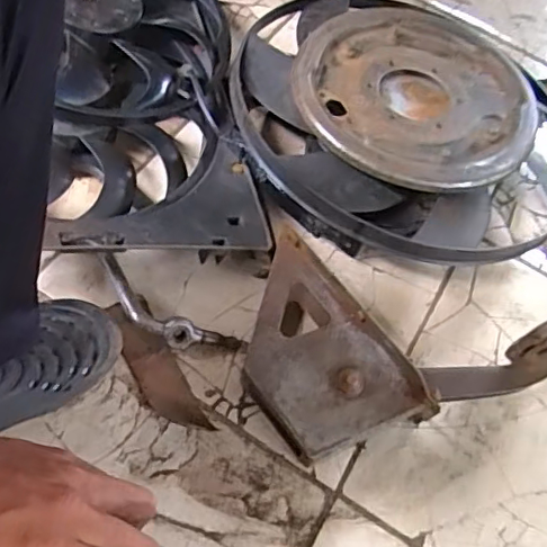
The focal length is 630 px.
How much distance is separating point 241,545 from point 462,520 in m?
0.223

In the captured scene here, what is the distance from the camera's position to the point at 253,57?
0.785 meters

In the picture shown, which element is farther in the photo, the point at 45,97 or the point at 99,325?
the point at 99,325

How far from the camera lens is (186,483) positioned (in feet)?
2.045

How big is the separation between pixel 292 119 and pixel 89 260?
29.5cm

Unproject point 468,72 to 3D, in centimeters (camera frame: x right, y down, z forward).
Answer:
(23.7, -24.5, 79.2)

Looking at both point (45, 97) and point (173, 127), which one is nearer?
point (45, 97)

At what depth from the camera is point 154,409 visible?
652mm

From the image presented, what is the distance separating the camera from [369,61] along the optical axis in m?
0.788

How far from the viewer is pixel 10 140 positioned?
0.369m

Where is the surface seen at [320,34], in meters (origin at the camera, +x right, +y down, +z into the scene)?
(0.056, -0.293, 0.781)

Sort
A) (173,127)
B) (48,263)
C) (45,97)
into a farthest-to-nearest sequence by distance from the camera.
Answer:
1. (173,127)
2. (48,263)
3. (45,97)

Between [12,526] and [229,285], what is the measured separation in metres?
0.473

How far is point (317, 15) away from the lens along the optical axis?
861 mm

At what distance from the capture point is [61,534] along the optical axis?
11.06 inches

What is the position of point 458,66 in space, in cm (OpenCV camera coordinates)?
(22.6, -25.4, 79.5)

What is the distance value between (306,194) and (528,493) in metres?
0.388

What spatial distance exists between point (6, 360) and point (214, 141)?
1.194ft

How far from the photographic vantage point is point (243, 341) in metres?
0.705

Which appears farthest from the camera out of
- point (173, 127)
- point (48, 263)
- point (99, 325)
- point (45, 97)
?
point (173, 127)

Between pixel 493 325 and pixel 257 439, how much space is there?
1.035 ft

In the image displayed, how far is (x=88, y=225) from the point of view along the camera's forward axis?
649 mm
